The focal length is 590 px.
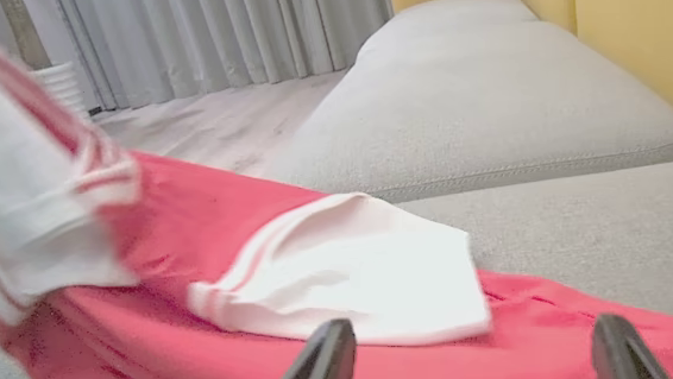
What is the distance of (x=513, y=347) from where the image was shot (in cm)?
23.0

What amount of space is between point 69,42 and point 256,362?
4.21m

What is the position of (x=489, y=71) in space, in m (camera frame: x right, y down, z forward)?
(0.235, -0.182, 0.914)

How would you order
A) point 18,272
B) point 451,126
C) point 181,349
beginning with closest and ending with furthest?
1. point 181,349
2. point 18,272
3. point 451,126

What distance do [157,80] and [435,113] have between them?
357.1 centimetres

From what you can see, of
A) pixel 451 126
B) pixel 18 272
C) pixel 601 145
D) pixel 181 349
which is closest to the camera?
pixel 181 349

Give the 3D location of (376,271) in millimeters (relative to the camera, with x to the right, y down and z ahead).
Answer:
(19, 40, 292)

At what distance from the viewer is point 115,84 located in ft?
13.59

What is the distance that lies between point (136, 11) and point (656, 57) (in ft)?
11.90

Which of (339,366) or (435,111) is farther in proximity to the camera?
(435,111)

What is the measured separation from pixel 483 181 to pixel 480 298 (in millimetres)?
384

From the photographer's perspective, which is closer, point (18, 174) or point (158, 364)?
point (158, 364)

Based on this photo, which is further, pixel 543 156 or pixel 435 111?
pixel 435 111

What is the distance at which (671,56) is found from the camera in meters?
0.76

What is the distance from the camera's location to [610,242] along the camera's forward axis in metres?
0.32

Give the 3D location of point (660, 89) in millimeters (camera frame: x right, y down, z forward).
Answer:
(467, -152, 809)

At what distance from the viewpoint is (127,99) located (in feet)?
13.64

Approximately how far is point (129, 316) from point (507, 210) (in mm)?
248

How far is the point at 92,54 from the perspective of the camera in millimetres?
4096

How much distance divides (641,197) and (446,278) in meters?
0.19

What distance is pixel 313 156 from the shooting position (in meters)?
0.75

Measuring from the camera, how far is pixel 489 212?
0.41m

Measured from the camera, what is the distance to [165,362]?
25.1 cm
